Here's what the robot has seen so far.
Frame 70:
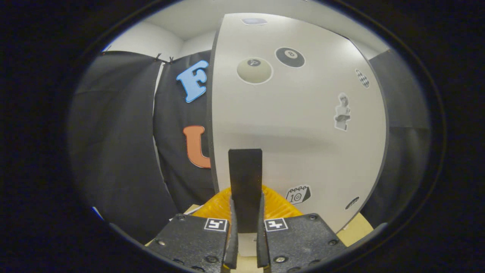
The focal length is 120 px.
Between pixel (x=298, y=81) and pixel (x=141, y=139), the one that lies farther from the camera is pixel (x=141, y=139).
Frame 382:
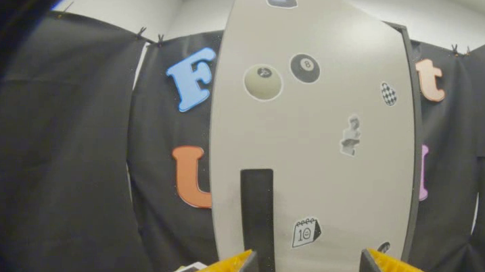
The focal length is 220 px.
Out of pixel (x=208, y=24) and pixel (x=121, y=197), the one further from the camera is pixel (x=208, y=24).
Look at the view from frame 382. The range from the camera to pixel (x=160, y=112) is one hundred five centimetres.
